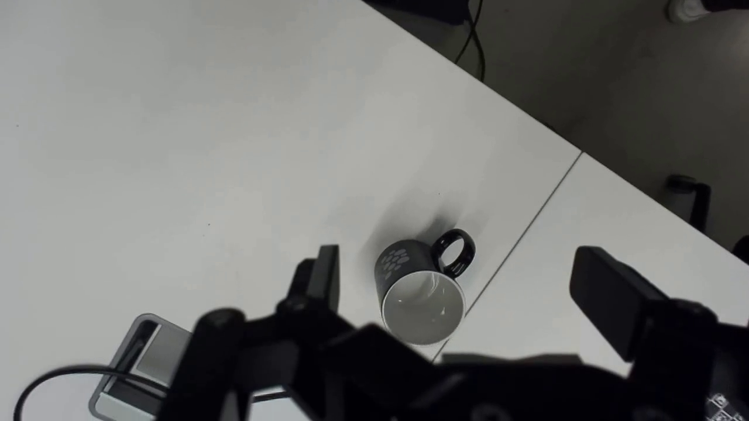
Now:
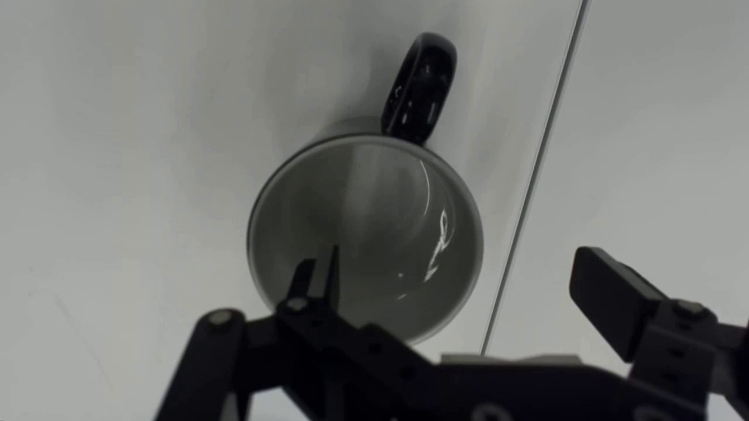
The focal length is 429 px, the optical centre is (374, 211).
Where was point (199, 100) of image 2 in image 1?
[360, 209]
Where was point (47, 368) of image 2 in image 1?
[217, 304]
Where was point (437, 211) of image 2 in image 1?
[444, 294]
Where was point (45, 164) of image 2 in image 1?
[274, 210]
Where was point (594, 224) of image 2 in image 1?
[508, 323]
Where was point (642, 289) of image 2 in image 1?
on the gripper
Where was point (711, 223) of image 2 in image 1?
[557, 340]
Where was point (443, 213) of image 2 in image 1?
[447, 297]
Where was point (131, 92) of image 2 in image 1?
[331, 195]
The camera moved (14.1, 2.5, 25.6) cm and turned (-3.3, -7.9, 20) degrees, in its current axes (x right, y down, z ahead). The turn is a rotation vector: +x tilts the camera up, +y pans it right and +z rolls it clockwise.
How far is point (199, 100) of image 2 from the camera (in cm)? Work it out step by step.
In image 1: (360, 209)
Lens distortion: small
With the camera's turn undone = (360, 209) rotated by (3.3, 7.9, -20) degrees = (414, 179)
Parallax in x = 414 - 199 = 215 px
Pixels from centre = 414 - 374 = 40 px
Depth = (focal length × move right - pixels from centre × move ahead) / parallax = (429 × 14.1 - 40 × 25.6) / 215 = (6048.9 - 1024) / 215 = 5024.9 / 215 = 23.4 cm
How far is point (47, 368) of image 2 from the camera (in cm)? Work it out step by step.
In image 1: (217, 304)
Lens distortion: small
With the camera's turn undone = (217, 304) rotated by (3.3, 7.9, -20) degrees = (316, 312)
Parallax in x = 316 - 47 = 269 px
Pixels from centre = 316 - 374 = -58 px
Depth = (focal length × move right - pixels from centre × move ahead) / parallax = (429 × 14.1 - (-58) × 25.6) / 269 = (6048.9 - (-1484.8)) / 269 = 7533.7 / 269 = 28.0 cm
